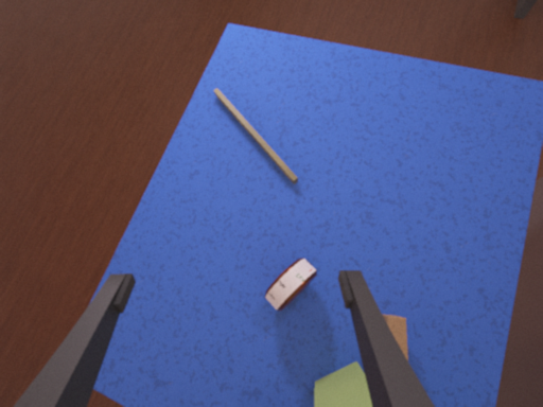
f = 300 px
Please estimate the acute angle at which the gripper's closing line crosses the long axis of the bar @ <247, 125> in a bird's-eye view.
53°
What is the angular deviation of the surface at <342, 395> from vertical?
0°
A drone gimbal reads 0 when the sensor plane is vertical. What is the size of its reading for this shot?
71°
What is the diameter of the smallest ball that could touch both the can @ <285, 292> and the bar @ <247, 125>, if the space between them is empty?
14.2 centimeters
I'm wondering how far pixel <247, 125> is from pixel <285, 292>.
32.6 centimeters
